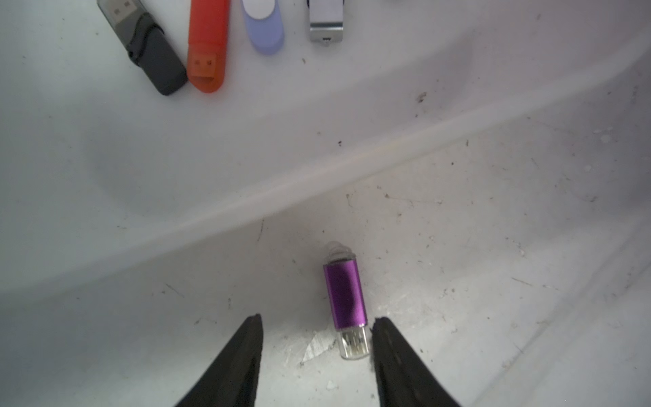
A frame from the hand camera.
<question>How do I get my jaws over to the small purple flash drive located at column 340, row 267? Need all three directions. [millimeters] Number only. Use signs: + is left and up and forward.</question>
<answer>(-10, 7, 27)</answer>
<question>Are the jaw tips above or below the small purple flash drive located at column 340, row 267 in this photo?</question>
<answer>below</answer>
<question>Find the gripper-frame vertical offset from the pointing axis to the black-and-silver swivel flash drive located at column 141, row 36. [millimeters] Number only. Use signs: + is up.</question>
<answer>105</answer>
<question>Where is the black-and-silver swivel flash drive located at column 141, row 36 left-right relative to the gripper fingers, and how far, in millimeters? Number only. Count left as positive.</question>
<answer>89</answer>
